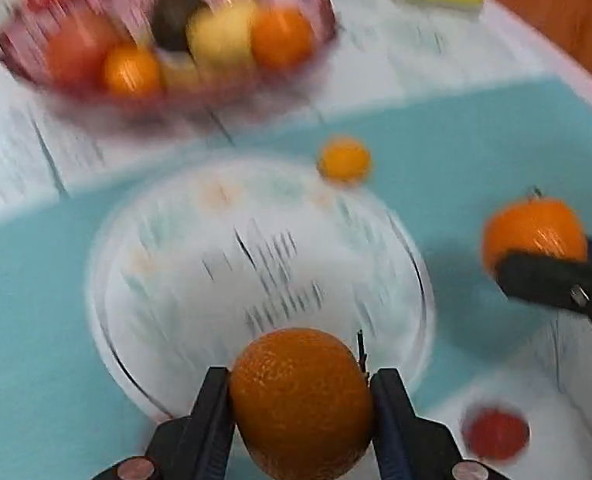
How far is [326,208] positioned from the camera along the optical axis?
31.7 centimetres

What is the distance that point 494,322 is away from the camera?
11.07 inches

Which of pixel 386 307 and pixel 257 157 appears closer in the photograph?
pixel 386 307

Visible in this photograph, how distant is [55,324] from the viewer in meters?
0.234

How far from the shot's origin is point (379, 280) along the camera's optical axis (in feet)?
0.944

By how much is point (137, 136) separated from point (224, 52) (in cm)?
9.1

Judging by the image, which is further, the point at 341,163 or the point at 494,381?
the point at 341,163

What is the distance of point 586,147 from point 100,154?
0.470m

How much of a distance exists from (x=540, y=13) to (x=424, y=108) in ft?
6.025

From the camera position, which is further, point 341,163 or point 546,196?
point 546,196

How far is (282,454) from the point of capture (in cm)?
9.6

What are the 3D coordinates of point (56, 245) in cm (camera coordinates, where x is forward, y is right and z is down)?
(26.5, -14.6, 0.2)

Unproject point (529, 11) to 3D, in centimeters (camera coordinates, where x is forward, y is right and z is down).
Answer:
(175.9, 103.2, -103.2)

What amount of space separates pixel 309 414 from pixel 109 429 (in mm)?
154

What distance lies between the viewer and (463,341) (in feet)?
0.884

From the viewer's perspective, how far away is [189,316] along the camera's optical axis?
0.253 meters

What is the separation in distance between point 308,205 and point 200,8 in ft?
0.700

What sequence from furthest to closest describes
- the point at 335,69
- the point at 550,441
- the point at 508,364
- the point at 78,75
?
the point at 335,69 → the point at 78,75 → the point at 508,364 → the point at 550,441

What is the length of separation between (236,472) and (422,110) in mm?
341

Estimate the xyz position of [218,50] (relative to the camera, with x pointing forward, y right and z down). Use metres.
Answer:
(0.339, -0.059, -0.145)

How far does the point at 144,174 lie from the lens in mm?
311

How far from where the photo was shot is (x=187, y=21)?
0.370 m

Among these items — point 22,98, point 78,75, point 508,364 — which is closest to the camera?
point 508,364
